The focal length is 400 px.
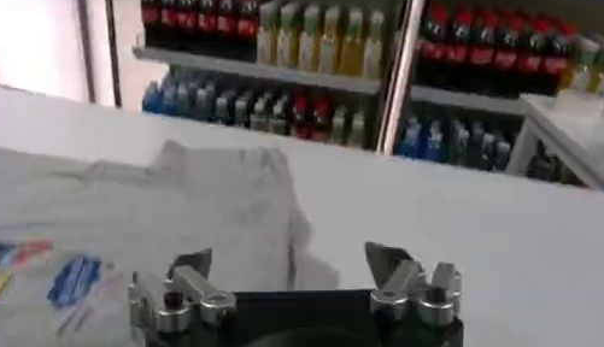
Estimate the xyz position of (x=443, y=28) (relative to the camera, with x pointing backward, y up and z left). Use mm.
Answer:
(-1230, 441, -427)

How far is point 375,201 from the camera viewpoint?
50.7 centimetres

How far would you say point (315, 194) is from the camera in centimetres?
50.5

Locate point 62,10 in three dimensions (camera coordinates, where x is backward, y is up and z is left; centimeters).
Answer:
(-209.3, 89.0, 130.9)

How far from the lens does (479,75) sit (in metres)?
1.288

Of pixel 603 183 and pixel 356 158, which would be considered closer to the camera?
pixel 356 158

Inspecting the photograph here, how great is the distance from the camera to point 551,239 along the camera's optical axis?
478 millimetres

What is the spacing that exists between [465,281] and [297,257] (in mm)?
164

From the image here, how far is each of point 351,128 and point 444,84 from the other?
1.076 feet

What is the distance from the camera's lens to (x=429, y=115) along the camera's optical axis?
1.508m

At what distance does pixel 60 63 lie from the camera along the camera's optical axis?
2.232m

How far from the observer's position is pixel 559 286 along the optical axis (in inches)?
15.86

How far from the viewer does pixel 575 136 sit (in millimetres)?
840

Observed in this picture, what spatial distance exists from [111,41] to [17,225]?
1137 mm

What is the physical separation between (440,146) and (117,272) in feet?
4.050

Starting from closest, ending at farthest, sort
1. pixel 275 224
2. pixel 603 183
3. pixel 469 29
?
1. pixel 275 224
2. pixel 603 183
3. pixel 469 29

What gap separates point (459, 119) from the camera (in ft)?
4.785

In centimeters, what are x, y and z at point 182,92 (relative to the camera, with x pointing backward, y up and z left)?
(-144.9, 29.9, 44.1)

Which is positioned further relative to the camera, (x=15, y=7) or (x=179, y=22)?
(x=15, y=7)

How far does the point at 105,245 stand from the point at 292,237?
18.4 centimetres

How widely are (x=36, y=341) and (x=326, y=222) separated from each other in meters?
0.288

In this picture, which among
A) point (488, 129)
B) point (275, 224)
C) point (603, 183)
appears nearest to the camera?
point (275, 224)

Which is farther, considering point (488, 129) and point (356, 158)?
point (488, 129)
